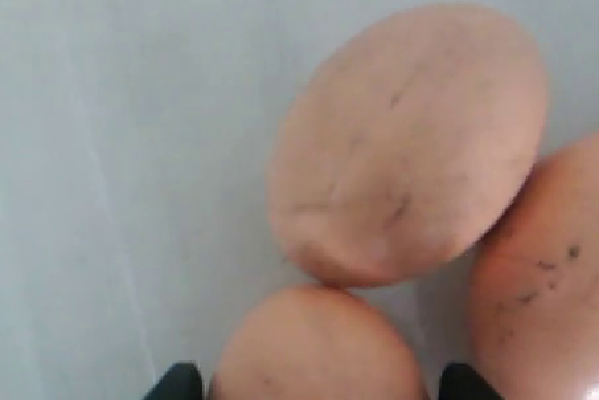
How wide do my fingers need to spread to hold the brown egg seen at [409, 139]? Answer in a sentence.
The breadth of the brown egg seen at [409, 139] is about 38mm.
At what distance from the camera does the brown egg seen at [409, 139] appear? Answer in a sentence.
From where the picture was taken, the brown egg seen at [409, 139] is about 96mm away.
